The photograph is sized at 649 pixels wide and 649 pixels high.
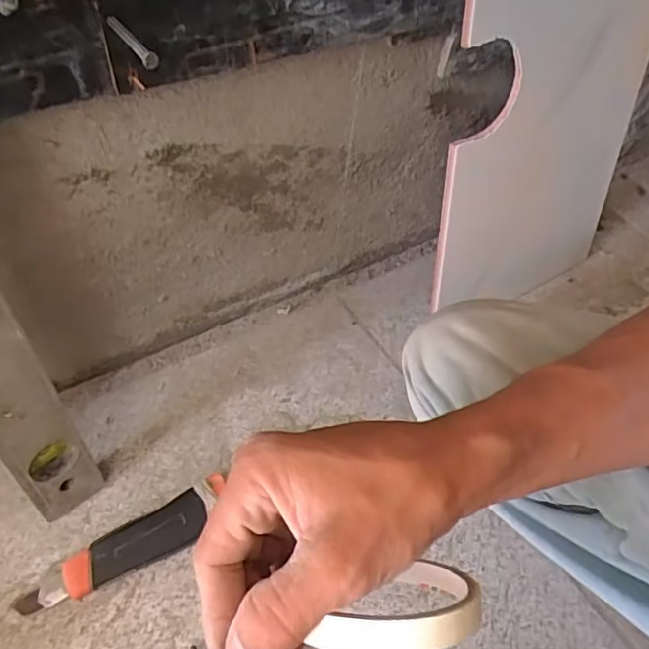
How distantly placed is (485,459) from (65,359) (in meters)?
0.36

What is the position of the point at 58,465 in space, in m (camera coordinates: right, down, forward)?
(-0.189, 0.100, 0.407)

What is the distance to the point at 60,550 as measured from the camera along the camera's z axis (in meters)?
0.42

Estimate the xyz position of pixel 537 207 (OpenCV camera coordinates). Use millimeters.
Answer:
(223, -123, 598)

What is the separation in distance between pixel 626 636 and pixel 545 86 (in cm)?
44.4

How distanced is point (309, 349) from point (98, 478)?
8.49 inches

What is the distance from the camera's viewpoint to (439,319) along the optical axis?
41.9cm

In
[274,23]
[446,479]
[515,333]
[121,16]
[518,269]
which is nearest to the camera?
[446,479]

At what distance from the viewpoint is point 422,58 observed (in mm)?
455

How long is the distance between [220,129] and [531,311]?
253 mm

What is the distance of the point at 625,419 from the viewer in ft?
0.87

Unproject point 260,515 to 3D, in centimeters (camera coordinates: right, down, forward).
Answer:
(-2.5, 7.5, 22.5)

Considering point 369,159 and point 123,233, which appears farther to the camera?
point 369,159

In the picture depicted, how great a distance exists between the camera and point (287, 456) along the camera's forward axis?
22.5cm

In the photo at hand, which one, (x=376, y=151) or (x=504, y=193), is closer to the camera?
(x=376, y=151)

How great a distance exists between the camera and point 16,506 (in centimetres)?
43.1

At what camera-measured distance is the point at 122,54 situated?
304mm

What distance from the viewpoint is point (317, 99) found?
42.3 centimetres

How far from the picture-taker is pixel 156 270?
45.7cm

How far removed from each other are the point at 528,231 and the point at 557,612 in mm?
368

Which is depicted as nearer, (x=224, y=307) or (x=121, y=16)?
(x=121, y=16)

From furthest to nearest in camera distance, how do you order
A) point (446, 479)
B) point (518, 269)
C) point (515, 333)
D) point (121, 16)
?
point (518, 269) > point (515, 333) > point (121, 16) > point (446, 479)

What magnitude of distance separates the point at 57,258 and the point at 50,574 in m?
0.22
